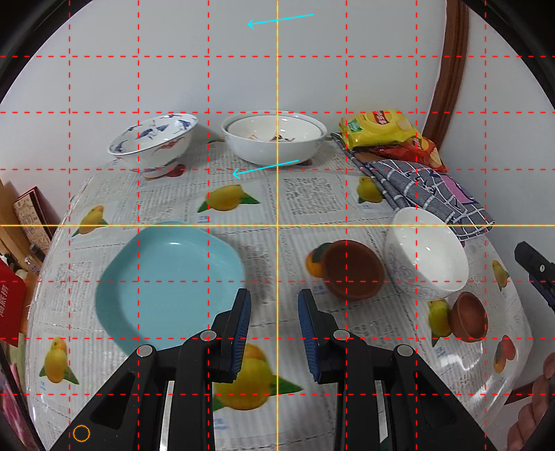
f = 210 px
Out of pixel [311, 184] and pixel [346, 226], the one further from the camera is pixel [311, 184].
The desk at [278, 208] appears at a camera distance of 29.6 cm.
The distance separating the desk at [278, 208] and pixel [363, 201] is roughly 14.3 cm.
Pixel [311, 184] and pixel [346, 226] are 9.3 cm apart.
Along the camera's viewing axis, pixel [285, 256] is 24.5 cm out.
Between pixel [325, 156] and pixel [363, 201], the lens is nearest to pixel [363, 201].
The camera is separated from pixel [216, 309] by 18.9 cm.
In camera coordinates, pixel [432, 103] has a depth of 42.1 cm.
